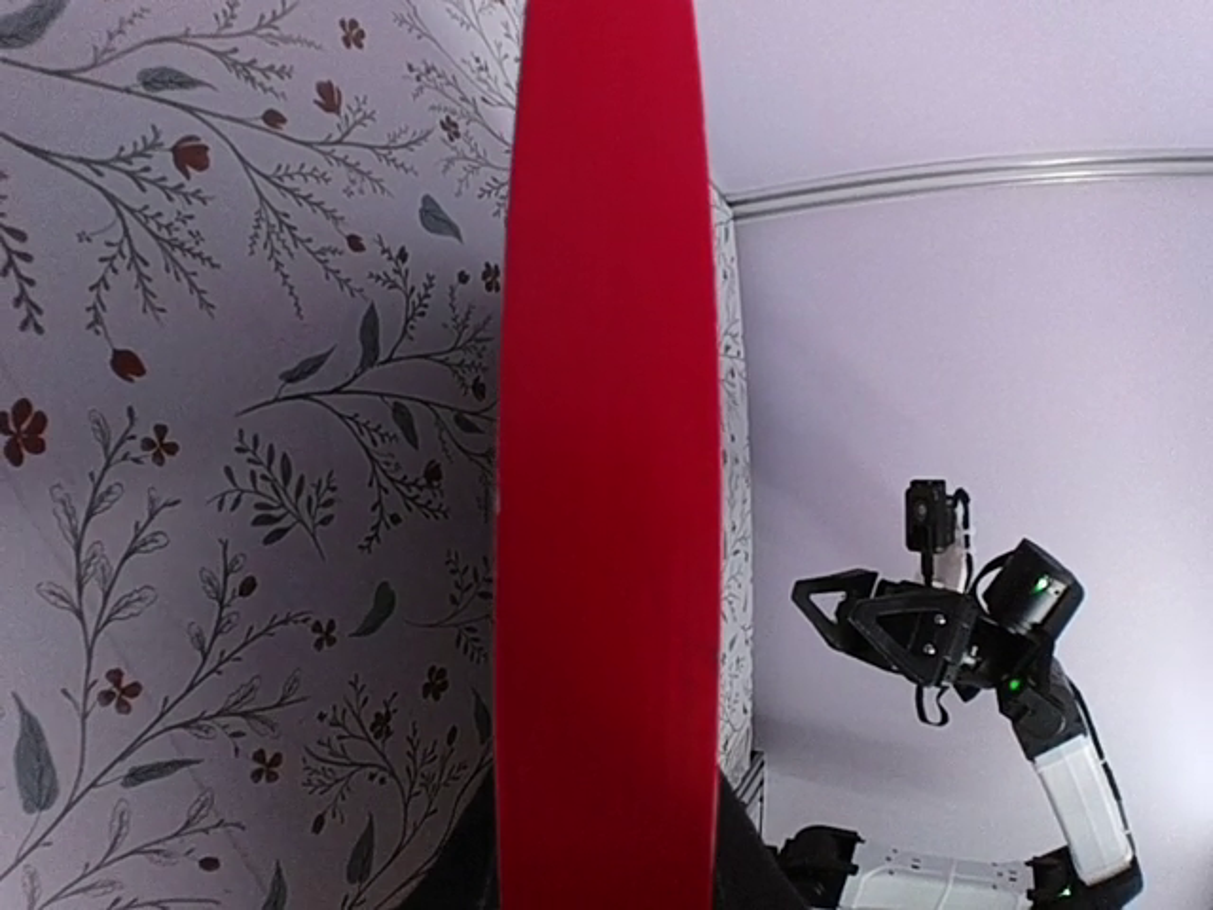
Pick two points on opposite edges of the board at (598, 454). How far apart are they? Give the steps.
Real size ≈ 2.0 cm
Opposite edges: (499, 454), (721, 454)
Apparent size = 721 - 499 = 222 px
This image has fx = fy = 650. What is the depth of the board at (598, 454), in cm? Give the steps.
Depth = focal length × real size / apparent size = 650 × 2.0 / 222 = 5.9 cm
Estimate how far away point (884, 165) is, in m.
0.70
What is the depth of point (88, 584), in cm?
14.0
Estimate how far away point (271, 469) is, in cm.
20.3
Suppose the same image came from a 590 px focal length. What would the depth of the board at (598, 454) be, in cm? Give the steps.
Depth = focal length × real size / apparent size = 590 × 2.0 / 222 = 5.3 cm
